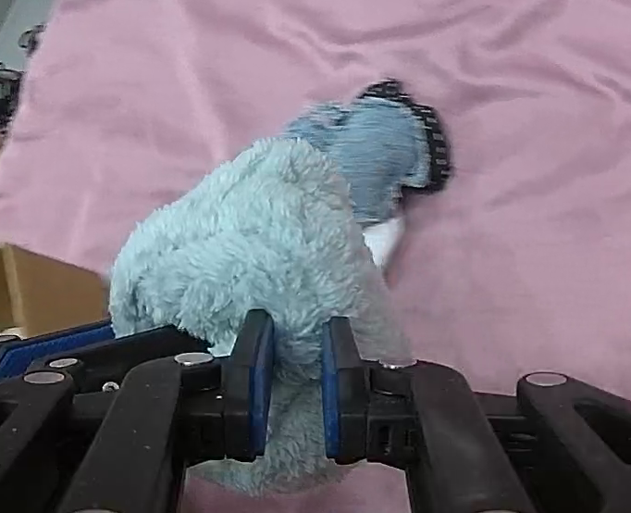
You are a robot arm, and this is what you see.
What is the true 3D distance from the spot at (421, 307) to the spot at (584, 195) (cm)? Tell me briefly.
Approximately 9.4 centimetres.
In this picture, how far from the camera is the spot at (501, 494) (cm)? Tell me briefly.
Roughly 6.6 centimetres from the viewpoint.
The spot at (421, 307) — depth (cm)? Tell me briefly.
Estimated at 32.9 centimetres.
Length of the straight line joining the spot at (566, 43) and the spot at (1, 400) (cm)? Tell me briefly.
About 32.8 centimetres apart.
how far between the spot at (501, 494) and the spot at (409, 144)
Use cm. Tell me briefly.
About 28.3 centimetres, straight-line.
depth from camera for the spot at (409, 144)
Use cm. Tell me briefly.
Close to 33.7 centimetres.
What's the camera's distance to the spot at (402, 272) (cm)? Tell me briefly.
34.0 centimetres from the camera.
